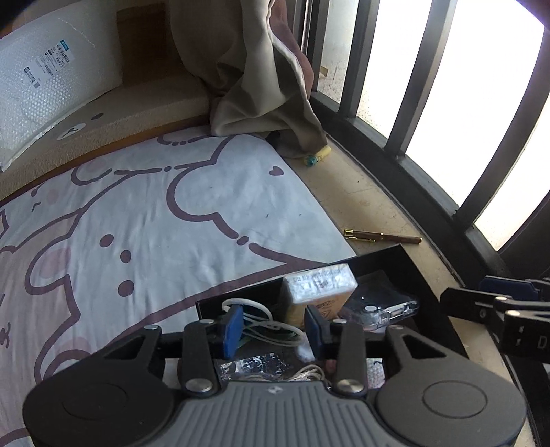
Let me know the depth of the spot at (149, 87). (in cm) Digits only.
Answer: 44.2
Say whether the spot at (418, 272) sits closer to the lens than the spot at (345, 142) does. Answer yes or no.
Answer: Yes.
What is the depth value of the spot at (134, 165), in cm? Digits only.
Answer: 36.8
Any idea how far the spot at (398, 319) is from the spot at (418, 272), in cm? Digits only.
Answer: 5.0
Okay, the spot at (69, 205) versus the spot at (398, 319): which one's closer to the camera?
Answer: spot at (398, 319)
Report the depth value at the spot at (377, 211). (in cm) Digits only.
Answer: 42.3
Estimate, in the real 3D scene, the distance from the spot at (377, 211) to the spot at (345, 142). (in cm) Digits only.
Answer: 13.5
